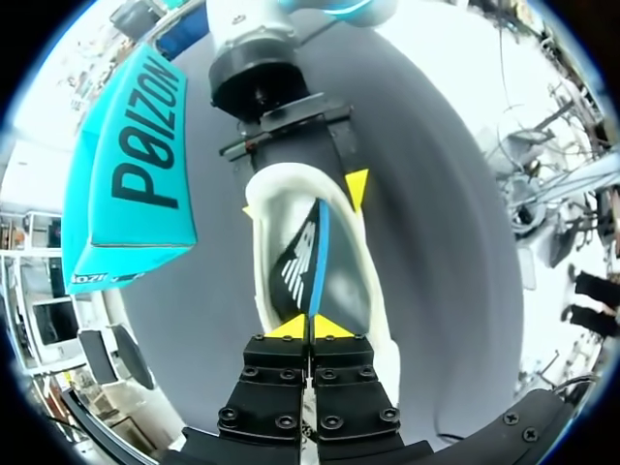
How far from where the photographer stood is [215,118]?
0.255 metres

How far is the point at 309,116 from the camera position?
15.3cm

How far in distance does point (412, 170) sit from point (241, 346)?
0.300 meters

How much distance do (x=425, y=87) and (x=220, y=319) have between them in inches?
16.78

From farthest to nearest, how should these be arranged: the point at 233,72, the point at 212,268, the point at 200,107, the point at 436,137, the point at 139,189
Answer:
1. the point at 200,107
2. the point at 212,268
3. the point at 436,137
4. the point at 139,189
5. the point at 233,72

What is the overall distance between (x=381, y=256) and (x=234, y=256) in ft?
0.551

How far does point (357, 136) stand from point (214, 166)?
0.630 ft

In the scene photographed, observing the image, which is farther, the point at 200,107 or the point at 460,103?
the point at 200,107

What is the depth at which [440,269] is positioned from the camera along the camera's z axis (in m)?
0.188

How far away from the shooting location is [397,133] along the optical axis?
20.2cm

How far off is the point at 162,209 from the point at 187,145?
13.4 cm

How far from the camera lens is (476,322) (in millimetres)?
173

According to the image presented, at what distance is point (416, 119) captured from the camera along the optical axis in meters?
0.197

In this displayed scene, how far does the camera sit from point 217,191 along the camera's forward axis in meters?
0.245

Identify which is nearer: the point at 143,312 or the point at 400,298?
the point at 400,298

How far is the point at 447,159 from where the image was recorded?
0.189m

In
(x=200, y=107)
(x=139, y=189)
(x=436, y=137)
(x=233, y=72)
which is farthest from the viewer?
(x=200, y=107)

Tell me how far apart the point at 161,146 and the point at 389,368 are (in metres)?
0.405

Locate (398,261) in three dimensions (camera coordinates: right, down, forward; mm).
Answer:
(91, 24, 198)

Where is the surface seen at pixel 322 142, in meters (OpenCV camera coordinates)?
(0.013, -0.110, 0.219)

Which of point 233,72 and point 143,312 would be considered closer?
point 233,72

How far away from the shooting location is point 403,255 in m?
0.197

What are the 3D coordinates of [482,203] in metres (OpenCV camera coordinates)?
(0.205, -0.041, 0.178)
